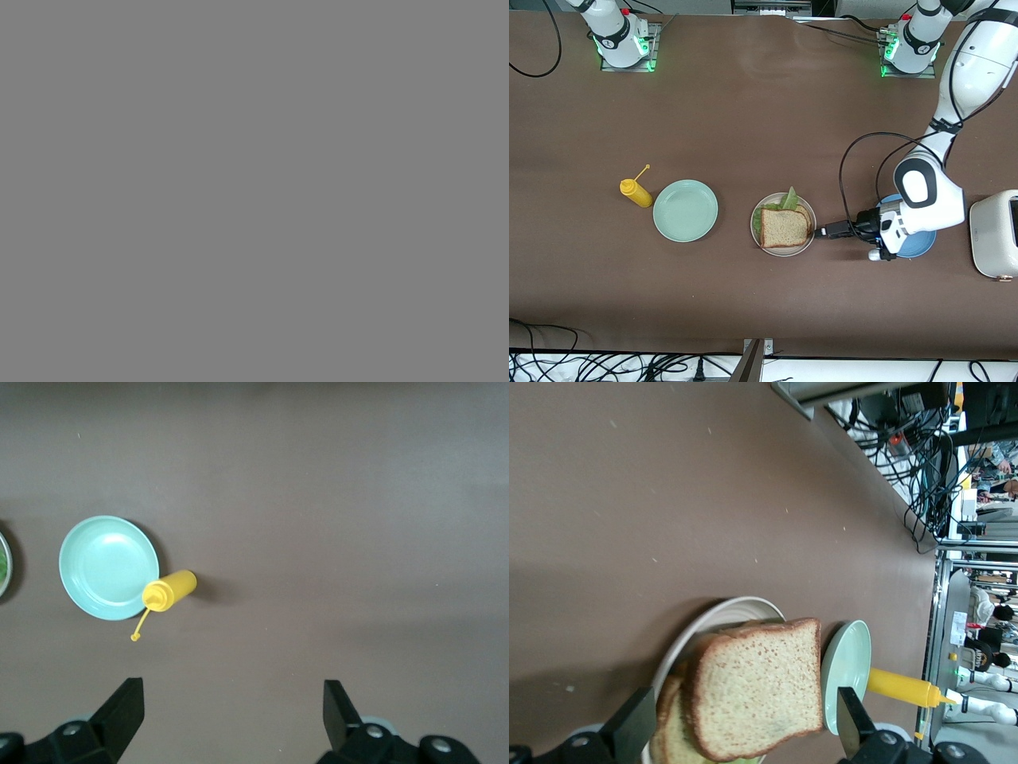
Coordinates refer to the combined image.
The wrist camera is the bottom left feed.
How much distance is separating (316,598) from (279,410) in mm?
342

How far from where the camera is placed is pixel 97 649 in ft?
2.083

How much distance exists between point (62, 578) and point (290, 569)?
43.8cm

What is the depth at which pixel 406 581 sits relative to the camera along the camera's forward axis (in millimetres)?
560

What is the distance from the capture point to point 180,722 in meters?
0.643

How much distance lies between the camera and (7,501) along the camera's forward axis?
605 mm

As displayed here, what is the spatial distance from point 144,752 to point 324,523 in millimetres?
611

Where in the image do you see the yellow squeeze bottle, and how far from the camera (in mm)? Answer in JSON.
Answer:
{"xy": [169, 590], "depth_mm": 454}

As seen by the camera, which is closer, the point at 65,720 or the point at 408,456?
the point at 408,456

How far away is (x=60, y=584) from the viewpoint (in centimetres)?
62.1

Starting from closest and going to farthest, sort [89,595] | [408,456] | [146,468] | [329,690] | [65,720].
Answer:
1. [329,690]
2. [408,456]
3. [146,468]
4. [89,595]
5. [65,720]

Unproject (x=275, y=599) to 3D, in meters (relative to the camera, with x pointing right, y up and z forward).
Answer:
(0.036, -0.048, 0.586)

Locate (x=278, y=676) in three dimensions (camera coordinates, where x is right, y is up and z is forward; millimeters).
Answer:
(44, -203, 609)

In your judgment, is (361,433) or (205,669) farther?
(205,669)

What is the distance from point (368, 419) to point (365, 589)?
0.297 metres

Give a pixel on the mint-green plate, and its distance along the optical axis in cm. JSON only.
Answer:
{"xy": [108, 567], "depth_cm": 60.0}

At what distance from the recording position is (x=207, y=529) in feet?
1.896

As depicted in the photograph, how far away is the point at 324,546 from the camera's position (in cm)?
56.4

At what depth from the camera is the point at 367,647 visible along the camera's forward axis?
585mm
